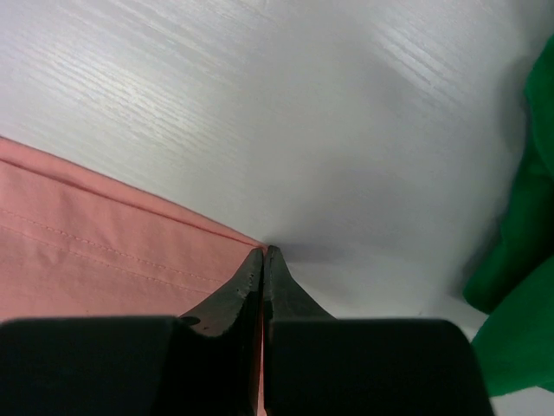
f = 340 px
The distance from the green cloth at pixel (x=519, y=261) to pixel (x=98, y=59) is 16.3 centimeters.
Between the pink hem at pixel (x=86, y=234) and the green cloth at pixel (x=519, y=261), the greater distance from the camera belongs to the pink hem.
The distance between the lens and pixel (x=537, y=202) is 11.0 centimeters.
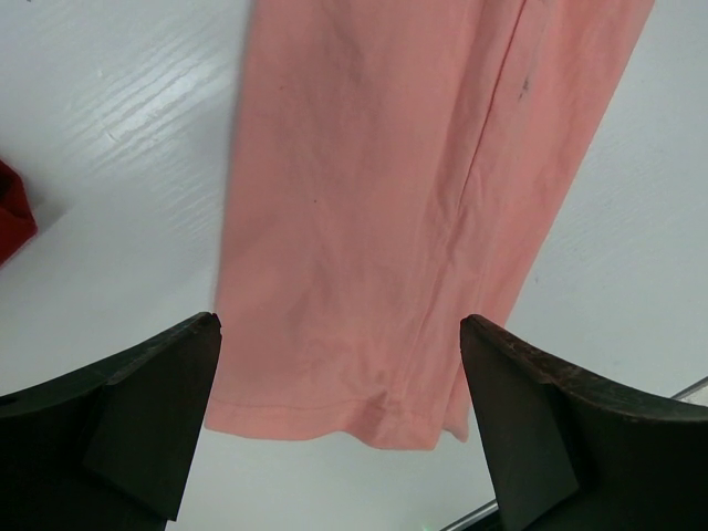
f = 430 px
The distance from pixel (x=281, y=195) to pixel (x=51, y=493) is 17.5 centimeters.
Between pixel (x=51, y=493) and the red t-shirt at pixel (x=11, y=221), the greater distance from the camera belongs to the red t-shirt at pixel (x=11, y=221).
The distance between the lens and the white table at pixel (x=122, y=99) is 19.4 centimeters.
